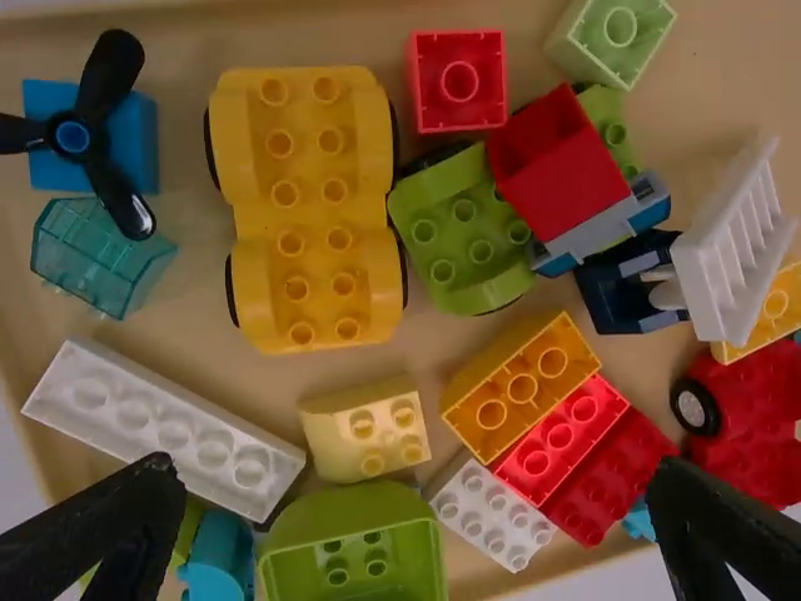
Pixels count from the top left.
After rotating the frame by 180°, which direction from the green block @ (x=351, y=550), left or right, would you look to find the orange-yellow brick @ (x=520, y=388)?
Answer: left
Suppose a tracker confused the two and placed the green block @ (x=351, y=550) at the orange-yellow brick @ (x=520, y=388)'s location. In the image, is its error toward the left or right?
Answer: right
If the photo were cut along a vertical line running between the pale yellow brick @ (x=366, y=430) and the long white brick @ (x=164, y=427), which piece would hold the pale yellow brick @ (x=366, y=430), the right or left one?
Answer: right
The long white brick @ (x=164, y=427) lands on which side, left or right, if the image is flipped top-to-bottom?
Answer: left
